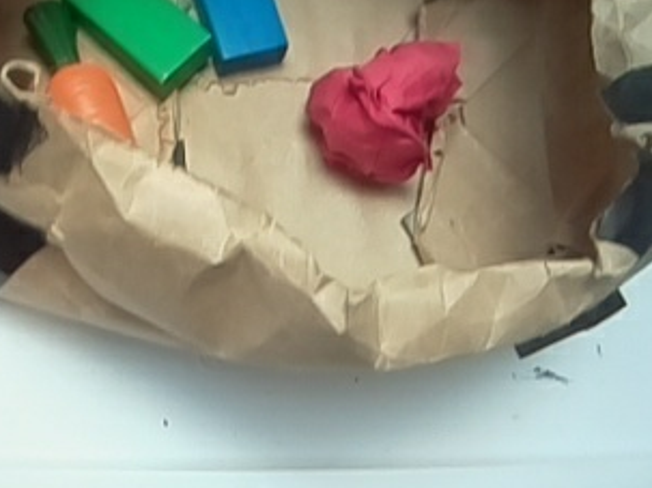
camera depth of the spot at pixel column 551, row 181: 0.331m
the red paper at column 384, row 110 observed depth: 0.285m
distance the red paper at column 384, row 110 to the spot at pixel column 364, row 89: 0.011m
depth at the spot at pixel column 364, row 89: 0.286m
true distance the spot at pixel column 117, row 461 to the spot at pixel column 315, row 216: 0.132m
